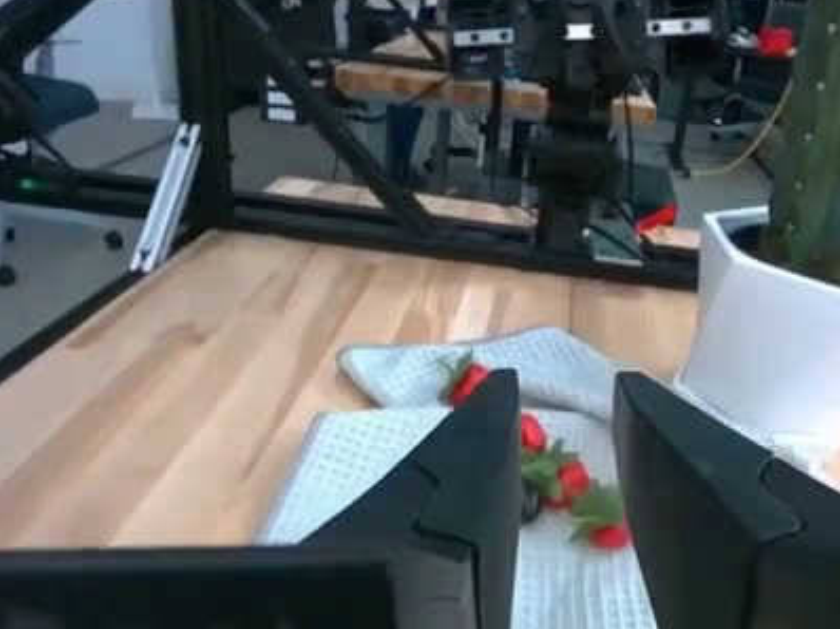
Tell me how to nudge the arm so it's aiming right at the red strawberry seen at (608, 530).
=> Right by 0.038 metres / down by 0.195 metres.
What's the remaining forward stroke to the red strawberry seen at (608, 530)?
=> 0.199 metres.
